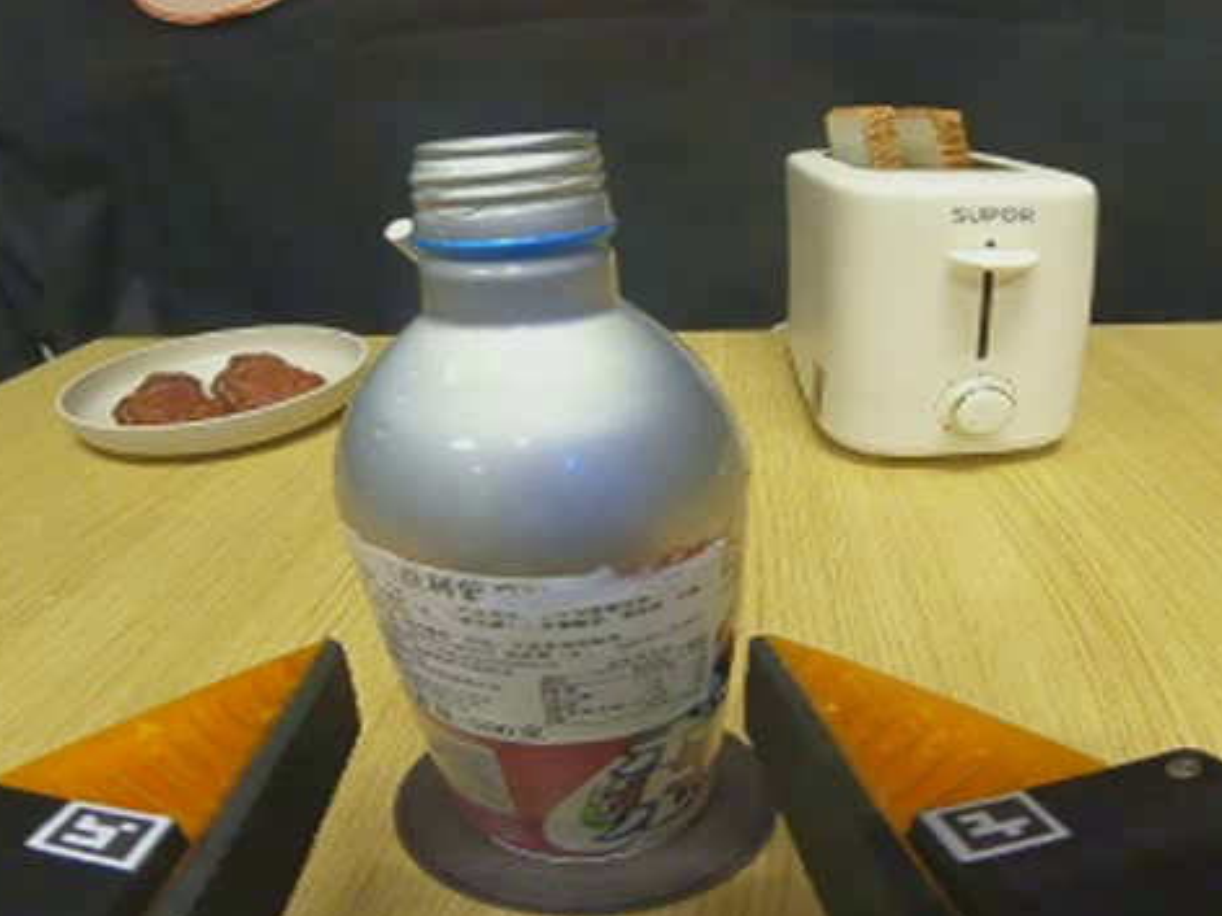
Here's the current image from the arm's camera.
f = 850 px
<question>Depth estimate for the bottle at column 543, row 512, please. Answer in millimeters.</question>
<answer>It's roughly 118mm from the lens.</answer>
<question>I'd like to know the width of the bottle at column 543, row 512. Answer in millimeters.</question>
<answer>I'd put it at 63mm.</answer>
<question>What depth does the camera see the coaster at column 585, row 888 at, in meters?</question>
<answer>0.161m.</answer>
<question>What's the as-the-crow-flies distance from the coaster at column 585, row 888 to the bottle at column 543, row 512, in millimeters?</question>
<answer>Around 123mm, point to point.</answer>
